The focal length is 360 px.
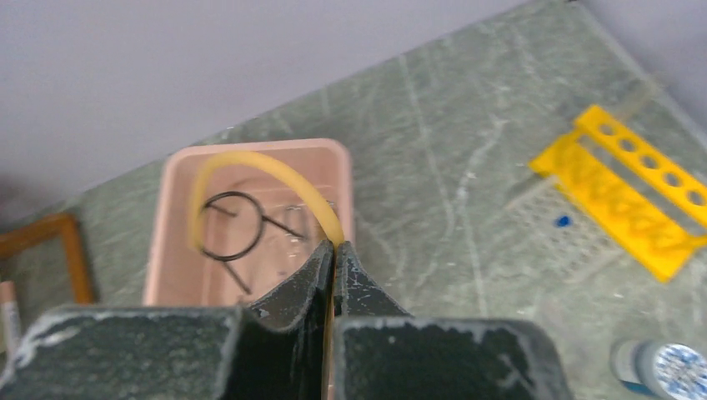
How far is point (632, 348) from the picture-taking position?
425mm

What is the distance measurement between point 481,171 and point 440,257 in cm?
15.1

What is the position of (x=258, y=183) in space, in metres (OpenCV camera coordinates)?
(-0.133, -0.026, 0.511)

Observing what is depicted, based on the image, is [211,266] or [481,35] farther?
[481,35]

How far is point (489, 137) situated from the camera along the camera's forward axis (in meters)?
0.568

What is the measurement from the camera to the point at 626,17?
24.62 inches

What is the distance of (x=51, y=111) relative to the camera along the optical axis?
1.426 ft

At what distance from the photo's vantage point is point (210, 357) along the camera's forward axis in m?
0.032

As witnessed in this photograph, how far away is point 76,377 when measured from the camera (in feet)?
0.100

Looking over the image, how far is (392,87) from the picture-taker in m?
0.610

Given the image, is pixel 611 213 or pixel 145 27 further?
pixel 611 213

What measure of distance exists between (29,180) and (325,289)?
622 millimetres

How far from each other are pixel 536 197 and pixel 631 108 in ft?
0.777

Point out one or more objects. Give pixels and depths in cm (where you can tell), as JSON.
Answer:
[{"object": "black wire tripod ring", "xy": [227, 225]}, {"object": "tan rubber tube", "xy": [250, 161]}, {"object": "pink tub", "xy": [346, 196], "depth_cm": 39.3}]

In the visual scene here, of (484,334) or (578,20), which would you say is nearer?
(484,334)

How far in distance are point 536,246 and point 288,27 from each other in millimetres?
458

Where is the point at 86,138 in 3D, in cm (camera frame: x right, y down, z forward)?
(-36.9, -8.8, 49.4)

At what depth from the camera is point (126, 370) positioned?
0.101 feet
